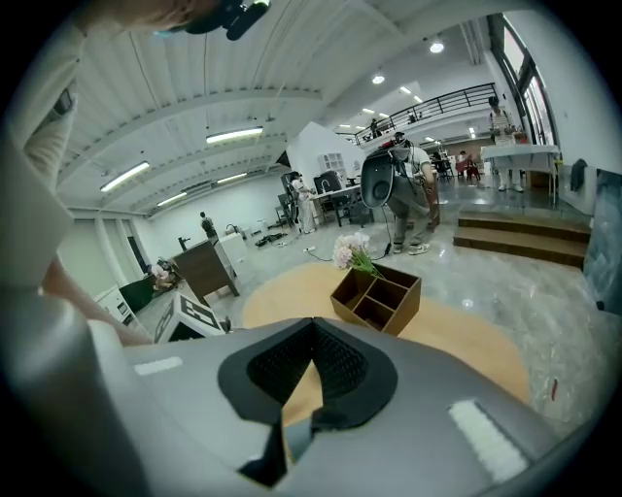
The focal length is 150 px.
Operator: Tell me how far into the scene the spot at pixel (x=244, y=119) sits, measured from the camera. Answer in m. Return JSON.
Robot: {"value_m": 2.25}
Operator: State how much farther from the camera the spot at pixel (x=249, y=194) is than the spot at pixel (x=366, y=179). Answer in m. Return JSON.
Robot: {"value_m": 3.54}
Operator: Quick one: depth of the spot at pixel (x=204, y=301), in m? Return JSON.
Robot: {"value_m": 1.39}
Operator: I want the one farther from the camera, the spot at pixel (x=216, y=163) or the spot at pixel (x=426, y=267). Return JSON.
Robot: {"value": "spot at pixel (x=216, y=163)"}
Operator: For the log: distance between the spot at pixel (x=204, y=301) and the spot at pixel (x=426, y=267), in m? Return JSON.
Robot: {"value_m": 2.27}
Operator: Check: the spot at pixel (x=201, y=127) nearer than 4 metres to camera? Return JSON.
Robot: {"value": true}
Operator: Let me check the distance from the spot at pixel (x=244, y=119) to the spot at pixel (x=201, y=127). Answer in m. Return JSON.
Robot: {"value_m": 0.85}
